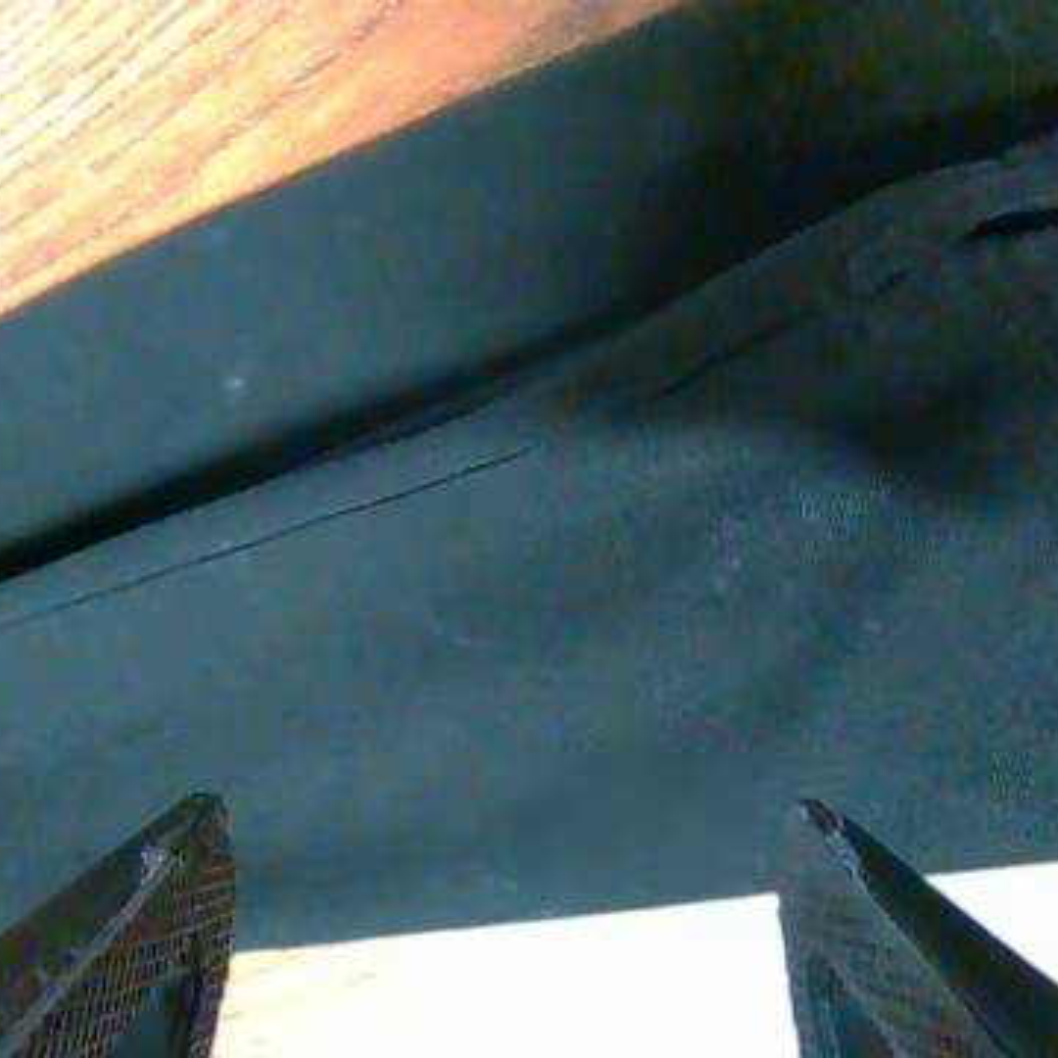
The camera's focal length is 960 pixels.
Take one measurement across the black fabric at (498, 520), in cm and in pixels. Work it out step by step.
Real span ~ 17.9 cm
Edges: (453, 109), (542, 915)
Apparent span = sqrt((542 - 453)**2 + (915 - 109)**2) = 811 px
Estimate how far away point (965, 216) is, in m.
0.17
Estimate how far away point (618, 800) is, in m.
0.20
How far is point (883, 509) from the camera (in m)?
0.18
